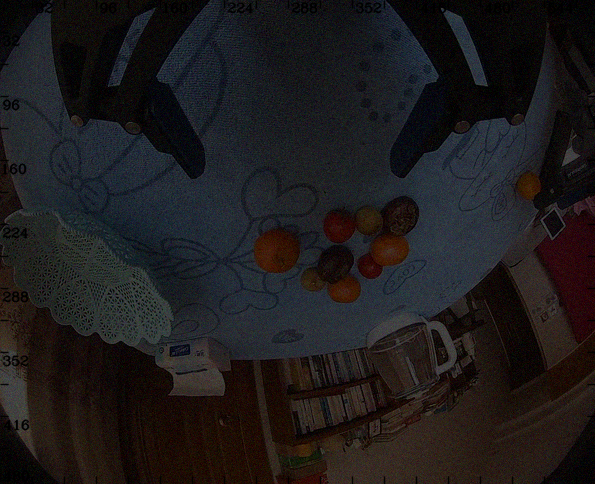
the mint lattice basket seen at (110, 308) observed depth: 20.7 cm
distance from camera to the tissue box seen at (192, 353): 33.0 cm
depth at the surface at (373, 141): 15.0 cm
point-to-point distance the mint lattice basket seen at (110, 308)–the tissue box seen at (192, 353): 17.3 cm
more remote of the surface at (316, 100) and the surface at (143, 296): the surface at (143, 296)
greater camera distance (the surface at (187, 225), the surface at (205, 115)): the surface at (187, 225)
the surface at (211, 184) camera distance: 15.1 cm
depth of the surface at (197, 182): 14.8 cm
